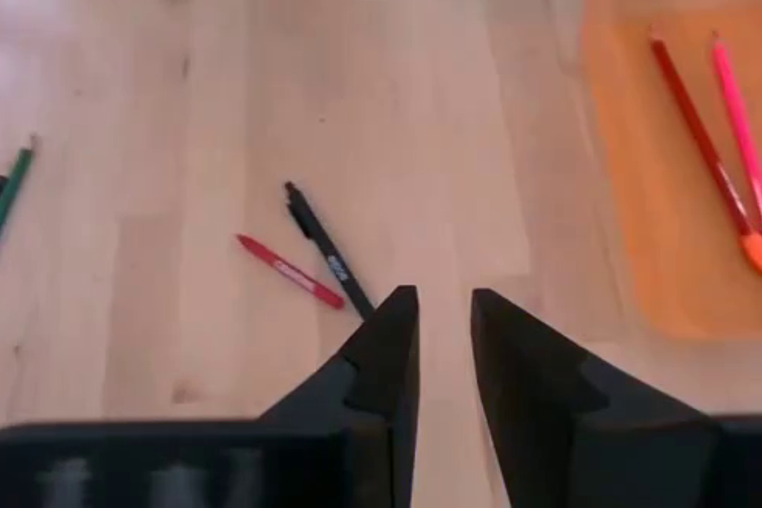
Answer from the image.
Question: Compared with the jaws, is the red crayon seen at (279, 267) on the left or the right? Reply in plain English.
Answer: From the hand's current position, the red crayon seen at (279, 267) is to the left.

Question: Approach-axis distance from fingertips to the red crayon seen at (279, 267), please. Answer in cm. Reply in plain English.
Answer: The along-axis distance from the fingertips to the red crayon seen at (279, 267) works out to 20.5 centimetres.

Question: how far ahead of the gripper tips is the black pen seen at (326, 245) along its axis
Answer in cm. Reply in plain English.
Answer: The approach-axis offset between the TCP and the black pen seen at (326, 245) is 20.9 centimetres.

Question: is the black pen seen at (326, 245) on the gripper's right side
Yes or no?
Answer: no

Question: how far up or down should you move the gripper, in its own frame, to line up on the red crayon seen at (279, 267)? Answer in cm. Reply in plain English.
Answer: In the gripper frame, the vertical correction needed to align with the red crayon seen at (279, 267) is 8.7 centimetres down.

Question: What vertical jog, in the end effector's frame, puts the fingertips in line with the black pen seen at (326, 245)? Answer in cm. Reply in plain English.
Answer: The TCP, moving up or down in the end effector's frame to center on the black pen seen at (326, 245), needs to go 7.3 centimetres down.

